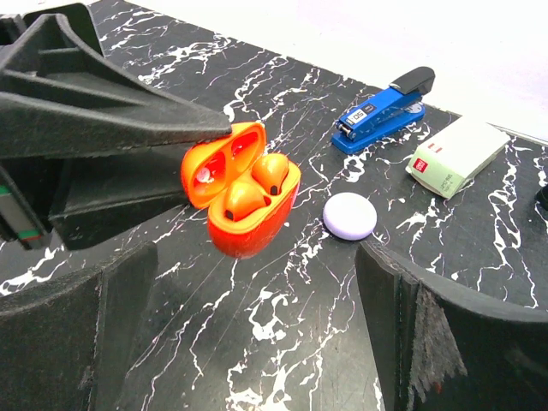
In this image, the depth of pixel (71, 285) is roughly 9 centimeters.
In this image, the depth of pixel (108, 328) is roughly 10 centimeters.
In this image, the depth of pixel (224, 198) is roughly 13 centimeters.
